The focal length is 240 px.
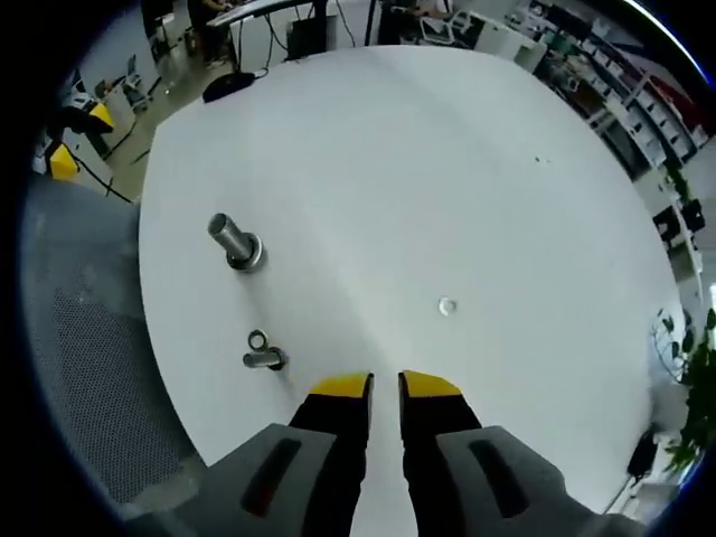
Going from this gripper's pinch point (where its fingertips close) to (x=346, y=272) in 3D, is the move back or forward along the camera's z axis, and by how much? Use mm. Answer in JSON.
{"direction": "forward", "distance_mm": 75}

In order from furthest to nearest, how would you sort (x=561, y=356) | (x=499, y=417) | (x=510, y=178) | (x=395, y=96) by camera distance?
(x=395, y=96)
(x=510, y=178)
(x=561, y=356)
(x=499, y=417)

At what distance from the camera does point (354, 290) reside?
0.198 m

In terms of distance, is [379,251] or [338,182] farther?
[338,182]

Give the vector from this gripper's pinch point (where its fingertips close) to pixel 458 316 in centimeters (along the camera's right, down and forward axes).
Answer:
(6.2, -1.4, 7.1)

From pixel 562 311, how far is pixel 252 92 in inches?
22.76

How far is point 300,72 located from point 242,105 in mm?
140

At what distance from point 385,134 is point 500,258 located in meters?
0.202

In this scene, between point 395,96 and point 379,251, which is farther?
point 395,96

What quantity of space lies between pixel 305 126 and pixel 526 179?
0.311 m

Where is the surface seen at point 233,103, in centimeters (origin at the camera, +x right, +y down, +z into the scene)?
(-24.7, -28.9, 28.2)

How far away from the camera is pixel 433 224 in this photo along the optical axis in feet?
0.743

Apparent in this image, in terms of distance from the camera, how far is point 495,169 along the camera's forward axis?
10.50 inches

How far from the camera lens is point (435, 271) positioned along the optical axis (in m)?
0.210

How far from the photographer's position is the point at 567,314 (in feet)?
0.689

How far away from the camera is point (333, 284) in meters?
0.198

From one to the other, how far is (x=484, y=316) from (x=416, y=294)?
0.069m

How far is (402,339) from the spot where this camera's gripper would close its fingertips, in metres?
0.061

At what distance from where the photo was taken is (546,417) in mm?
169

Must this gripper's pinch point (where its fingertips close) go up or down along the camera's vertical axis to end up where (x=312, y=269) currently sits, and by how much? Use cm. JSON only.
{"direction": "up", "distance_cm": 5.5}

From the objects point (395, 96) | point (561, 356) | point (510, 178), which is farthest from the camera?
point (395, 96)

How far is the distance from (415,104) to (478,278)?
0.279 metres

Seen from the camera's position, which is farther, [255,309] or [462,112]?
[462,112]

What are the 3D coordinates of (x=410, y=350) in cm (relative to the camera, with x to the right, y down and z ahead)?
(2.9, 6.7, 18.6)

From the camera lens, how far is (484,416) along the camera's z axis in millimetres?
169

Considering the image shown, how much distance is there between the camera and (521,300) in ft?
0.687

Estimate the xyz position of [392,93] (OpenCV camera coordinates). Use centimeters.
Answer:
(2.7, -28.3, 30.6)
